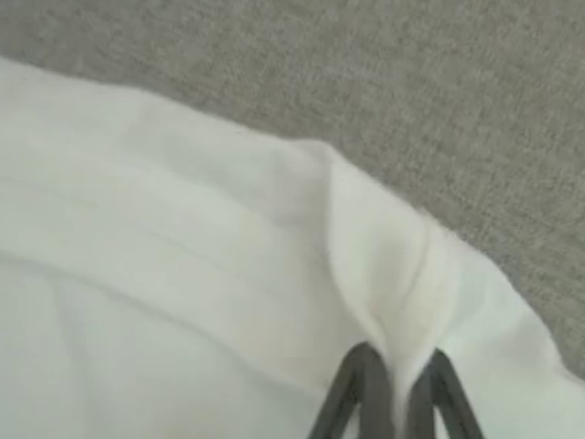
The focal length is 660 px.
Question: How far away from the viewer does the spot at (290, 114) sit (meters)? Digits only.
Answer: 0.127

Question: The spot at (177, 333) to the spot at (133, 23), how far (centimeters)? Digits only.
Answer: 6.0

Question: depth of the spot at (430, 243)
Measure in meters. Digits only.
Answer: 0.111

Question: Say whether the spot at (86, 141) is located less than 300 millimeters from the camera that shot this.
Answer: Yes

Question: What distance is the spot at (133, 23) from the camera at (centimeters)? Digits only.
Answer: 13.4

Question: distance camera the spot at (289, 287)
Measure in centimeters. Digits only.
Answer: 11.8

